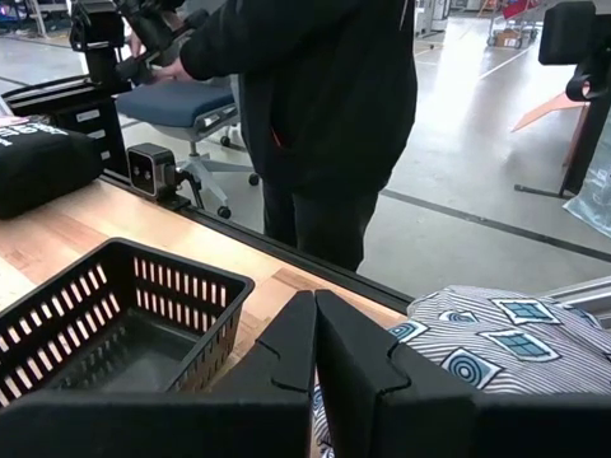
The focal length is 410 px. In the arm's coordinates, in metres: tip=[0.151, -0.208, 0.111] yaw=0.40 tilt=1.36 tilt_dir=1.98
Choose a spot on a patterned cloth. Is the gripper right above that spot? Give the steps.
Patterned cloth: at (521, 344)
Where the gripper would land: below the image
Error right in the image ≈ 0.095 m
Error up in the image ≈ 0.041 m
Image right, in the arm's axes = (cos(yaw), sin(yaw)) = (cos(0.40), sin(0.40)) = (0.921, 0.389)
Image up, in the arm's axes = (-sin(yaw), cos(yaw)) = (-0.389, 0.921)
Move = error right · image right + error up · image up = 0.095 · (0.921, 0.389) + 0.041 · (-0.389, 0.921) = (0.072, 0.075) m
New position = tip + move = (0.151, -0.208) + (0.072, 0.075) = (0.223, -0.133) m
Length of the move = √(0.072² + 0.075²) = 0.104 m
Lined up (within 0.02 m)? 0.104 ≥ 0.02, so no
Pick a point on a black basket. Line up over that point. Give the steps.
Black basket: at (122, 328)
Where the gripper would land: below the image
Error right in the image ≈ -0.115 m
Error up in the image ≈ 0.116 m
Image right, in the arm's axes = (cos(yaw), sin(yaw)) = (cos(0.40), sin(0.40)) = (0.921, 0.389)
Image up, in the arm's axes = (-sin(yaw), cos(yaw)) = (-0.389, 0.921)
Move = error right · image right + error up · image up = -0.115 · (0.921, 0.389) + 0.116 · (-0.389, 0.921) = (-0.151, 0.062) m
New position = tip + move = (0.151, -0.208) + (-0.151, 0.062) = (0.000, -0.146) m
Length of the move = √((-0.151)² + 0.062²) = 0.163 m
Lined up before the move (within 0.02 m)? 0.163 ≥ 0.02, so no
